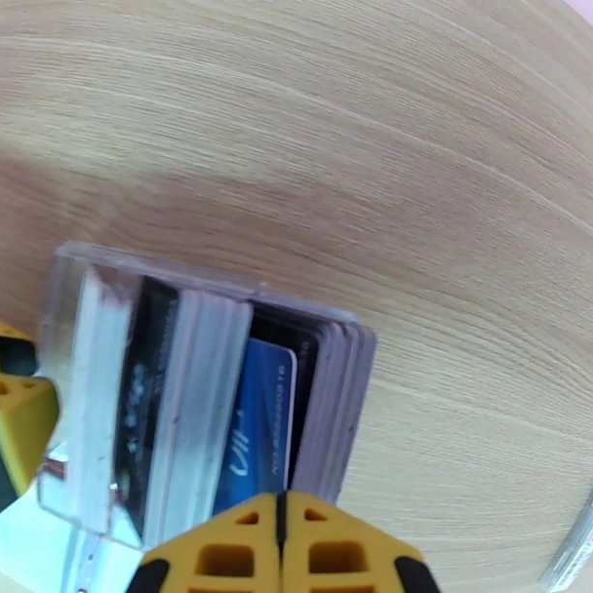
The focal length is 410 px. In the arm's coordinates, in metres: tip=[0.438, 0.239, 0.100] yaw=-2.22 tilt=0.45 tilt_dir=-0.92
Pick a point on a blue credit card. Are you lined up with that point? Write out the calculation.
Blue credit card: pixel (256, 459)
Going straight down, the gripper lands at: (279, 486)
Error right in the picture ≈ -0.006 m
Error up in the picture ≈ 0.006 m
Picture right, in the arm's axes = (cos(yaw), sin(yaw)) = (cos(-2.22), sin(-2.22)) = (-0.605, -0.797)
Picture up, in the arm's axes = (-sin(yaw), cos(yaw)) = (0.797, -0.605)
Move = error right × picture right + error up × picture up = -0.006 × (-0.605, -0.797) + 0.006 × (0.797, -0.605) = (0.008, 0.001) m
Target = tip + move = (0.438, 0.239) + (0.008, 0.001) = (0.446, 0.240) m
Length of the move = √(0.008² + 0.001²) = 0.008 m
Lined up (within 0.02 m)? 0.008 < 0.02, so yes
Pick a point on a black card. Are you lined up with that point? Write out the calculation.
Black card: pixel (150, 336)
Going straight down, the gripper lands at: (279, 486)
Error right in the picture ≈ -0.035 m
Error up in the picture ≈ 0.039 m
Picture right, in the arm's axes = (cos(yaw), sin(yaw)) = (cos(-2.22), sin(-2.22)) = (-0.605, -0.797)
Picture up, in the arm's axes = (-sin(yaw), cos(yaw)) = (0.797, -0.605)
Move = error right × picture right + error up × picture up = -0.035 × (-0.605, -0.797) + 0.039 × (0.797, -0.605) = (0.052, 0.004) m
Target = tip + move = (0.438, 0.239) + (0.052, 0.004) = (0.490, 0.243) m
Length of the move = √(0.052² + 0.004²) = 0.052 m
Lined up (within 0.02 m)? 0.052 ≥ 0.02, so no
